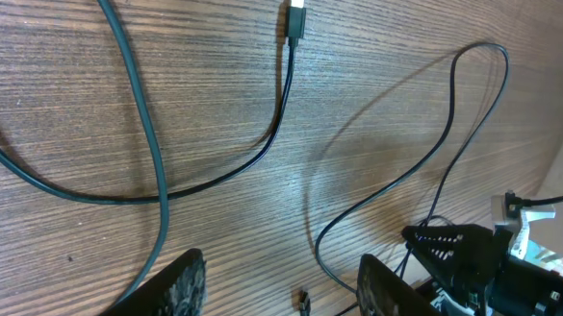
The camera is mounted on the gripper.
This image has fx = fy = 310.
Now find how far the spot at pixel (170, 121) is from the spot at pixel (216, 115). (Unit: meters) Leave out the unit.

0.025

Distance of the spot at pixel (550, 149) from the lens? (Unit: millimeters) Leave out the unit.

620

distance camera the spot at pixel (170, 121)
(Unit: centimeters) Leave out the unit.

15.9

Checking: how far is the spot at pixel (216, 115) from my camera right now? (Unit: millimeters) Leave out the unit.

172

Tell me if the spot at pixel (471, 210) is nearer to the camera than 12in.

no

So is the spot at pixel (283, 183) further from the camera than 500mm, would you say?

no

